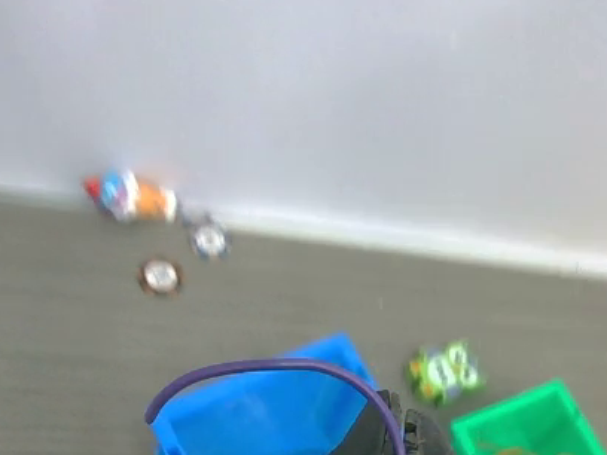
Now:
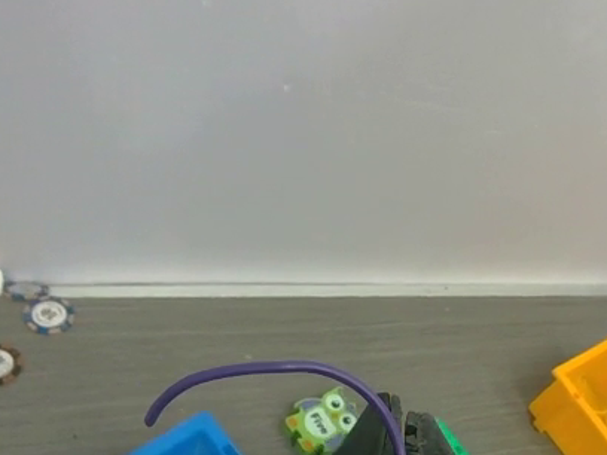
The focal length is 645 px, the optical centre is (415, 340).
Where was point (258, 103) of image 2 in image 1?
[425, 53]
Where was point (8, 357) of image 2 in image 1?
[172, 272]
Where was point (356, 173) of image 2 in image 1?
[506, 134]
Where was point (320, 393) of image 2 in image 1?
[445, 342]
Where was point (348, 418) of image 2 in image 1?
[470, 371]
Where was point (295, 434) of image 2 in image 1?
[417, 378]
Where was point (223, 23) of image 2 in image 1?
out of view
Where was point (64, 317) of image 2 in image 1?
[222, 243]
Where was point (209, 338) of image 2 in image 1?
[346, 280]
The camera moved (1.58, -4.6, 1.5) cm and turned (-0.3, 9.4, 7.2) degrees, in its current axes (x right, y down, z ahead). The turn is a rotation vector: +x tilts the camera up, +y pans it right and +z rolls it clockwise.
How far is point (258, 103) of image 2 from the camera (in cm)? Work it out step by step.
Same point in image 1: (425, 53)
Lens distortion: small
Without the rotation = (425, 53) rotated by (0.3, -9.4, -7.2) degrees = (281, 52)
Shift in y = 52 − 103 = -51 px
Pixels from centre = 52 − 340 = -288 px
Depth = (focal length × move down − pixels from centre × move ahead) ÷ shift = (645 × (-4.6) − (-288) × 1.5) ÷ (-51) = (-2967 − (-432)) ÷ (-51) = -2535 ÷ (-51) = 49.7 cm
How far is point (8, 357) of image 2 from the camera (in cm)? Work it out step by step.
Same point in image 1: (172, 272)
Lens distortion: small
Without the rotation = (172, 272) rotated by (0.3, -9.4, -7.2) degrees = (34, 303)
Shift in y = 303 − 357 = -54 px
Pixels from centre = 303 − 340 = -37 px
Depth = (focal length × move down − pixels from centre × move ahead) ÷ shift = (645 × (-4.6) − (-37) × 1.5) ÷ (-54) = (-2967 − (-55.5)) ÷ (-54) = -2911.5 ÷ (-54) = 53.9 cm
